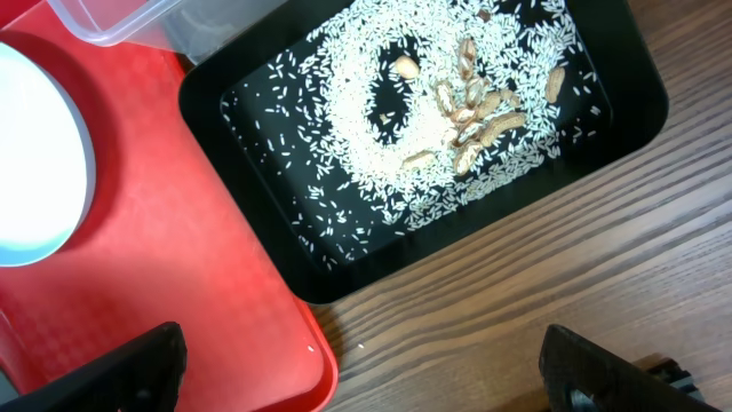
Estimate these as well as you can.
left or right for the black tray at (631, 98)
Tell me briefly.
The black tray lies to the gripper's right.
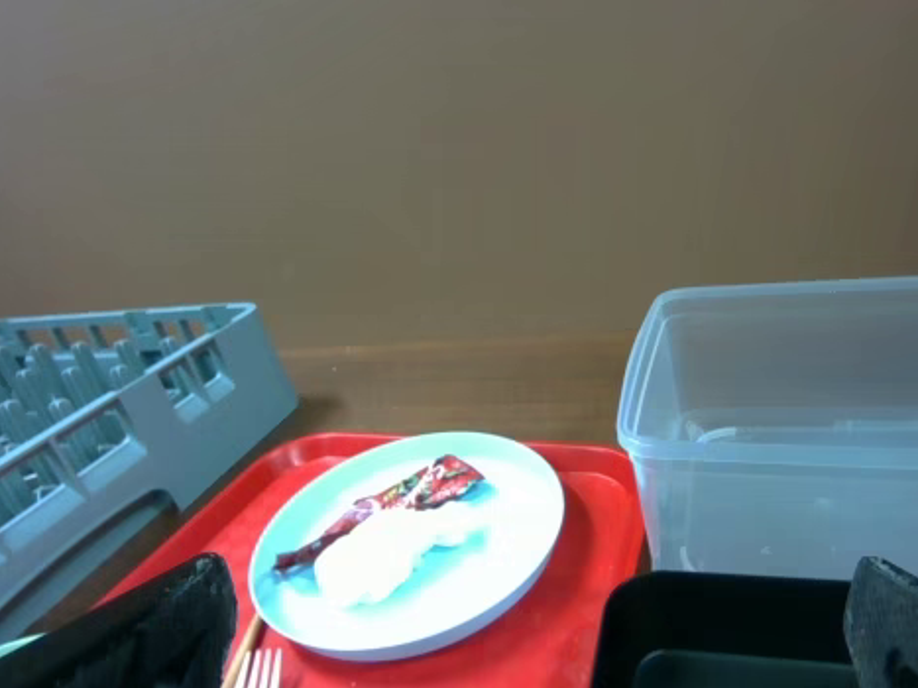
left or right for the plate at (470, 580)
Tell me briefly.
The plate at (470, 580) lies to the gripper's left.
